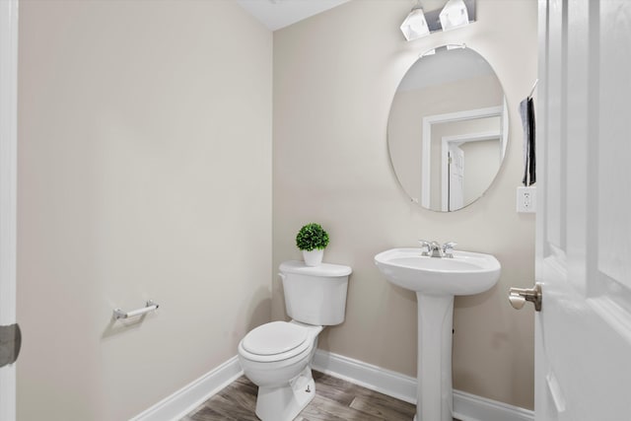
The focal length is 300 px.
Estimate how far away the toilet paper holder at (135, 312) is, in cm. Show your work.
Edges: (113, 317), (159, 304)
Physical span ≈ 22.3 cm
Span in pixels = √((159 - 113)² + (317 - 304)²) = 48 px
Depth = focal length · physical span / span in pixels = 300 · 22.3 / 48 = 139.4 cm
